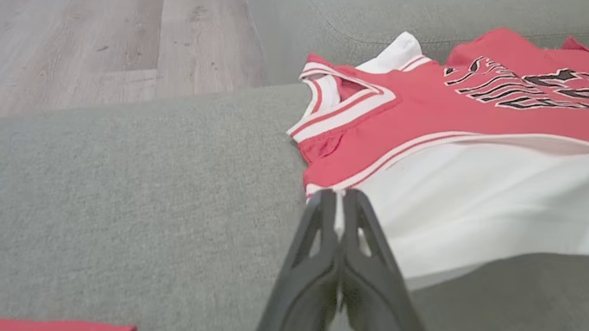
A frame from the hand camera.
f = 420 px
does the surface at (476, 282) exceed 41 centimeters in distance from the camera
True or false? -> False
What's the distance from my viewpoint to the surface at (532, 319) (centimeters)? -> 17.2 centimeters
In this photo, does the surface at (140, 190) lie less than 40 centimeters from the point the shot was taken from? True or false? -> True
